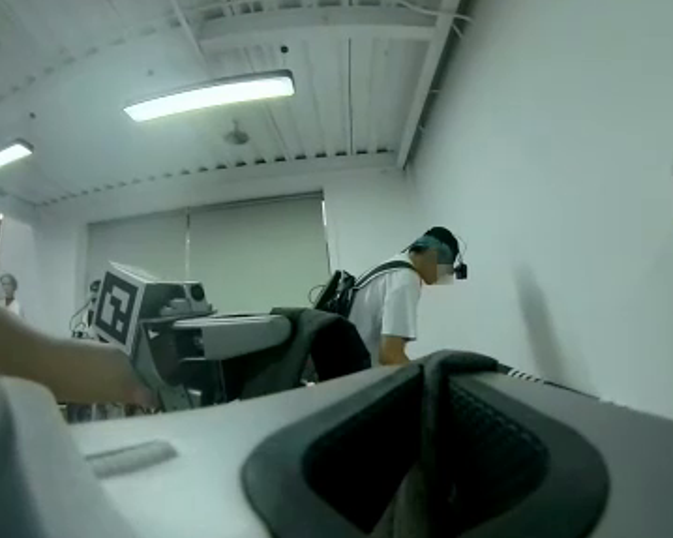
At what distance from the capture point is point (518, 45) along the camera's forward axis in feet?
2.659

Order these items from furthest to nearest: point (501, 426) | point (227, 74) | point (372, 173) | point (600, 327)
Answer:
point (372, 173), point (227, 74), point (600, 327), point (501, 426)

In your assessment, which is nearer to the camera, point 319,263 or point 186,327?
point 186,327

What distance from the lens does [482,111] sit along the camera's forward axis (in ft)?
4.131

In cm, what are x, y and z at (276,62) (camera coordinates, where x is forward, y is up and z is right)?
(180.4, 144.9, -52.8)

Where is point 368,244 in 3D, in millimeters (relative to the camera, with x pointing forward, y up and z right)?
(3139, 266, 343)

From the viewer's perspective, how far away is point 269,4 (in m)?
1.316

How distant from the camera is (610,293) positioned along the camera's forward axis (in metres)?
0.623

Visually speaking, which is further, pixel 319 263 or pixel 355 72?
pixel 319 263

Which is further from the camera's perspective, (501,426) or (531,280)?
(531,280)

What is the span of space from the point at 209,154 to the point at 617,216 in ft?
11.504

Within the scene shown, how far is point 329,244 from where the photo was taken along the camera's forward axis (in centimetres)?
320.5

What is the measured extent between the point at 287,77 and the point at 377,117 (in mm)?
1245

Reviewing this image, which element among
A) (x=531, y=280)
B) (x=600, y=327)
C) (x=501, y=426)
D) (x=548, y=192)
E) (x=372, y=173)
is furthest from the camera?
(x=372, y=173)

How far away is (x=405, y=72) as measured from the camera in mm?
1883

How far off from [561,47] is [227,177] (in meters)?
3.478

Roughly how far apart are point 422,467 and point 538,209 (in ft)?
3.948

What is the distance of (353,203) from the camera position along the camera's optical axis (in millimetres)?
3223

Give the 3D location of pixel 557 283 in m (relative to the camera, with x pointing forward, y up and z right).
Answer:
(0.893, -0.088, 0.857)

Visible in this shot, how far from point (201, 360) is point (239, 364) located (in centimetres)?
3.4

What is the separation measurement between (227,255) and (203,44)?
2358mm

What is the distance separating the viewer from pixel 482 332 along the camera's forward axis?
67.69 inches

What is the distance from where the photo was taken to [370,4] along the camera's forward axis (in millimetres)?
1308
